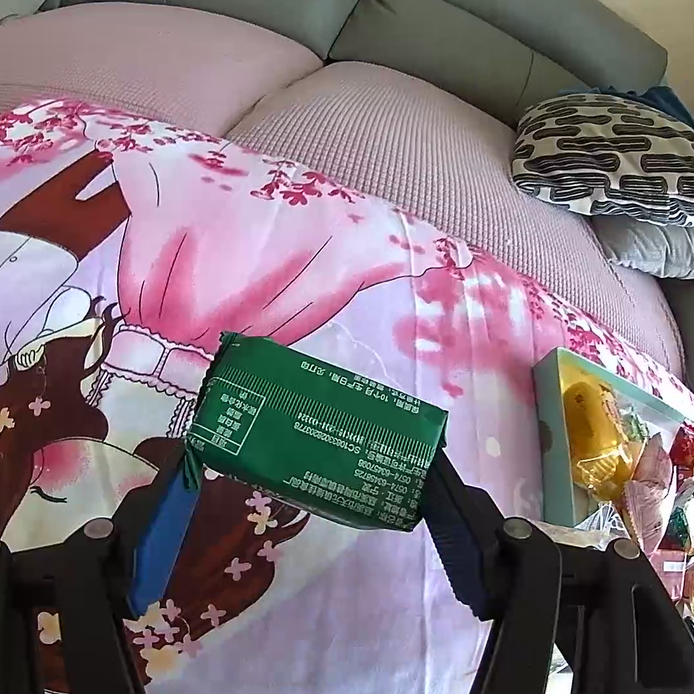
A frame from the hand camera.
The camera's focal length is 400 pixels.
Which half of the photo would you search to find the part of the patterned pillow near (591, 154), right or left? -> right
Turned upside down by a half turn, would the image show the patterned pillow near (591, 154) in its right half? -> no
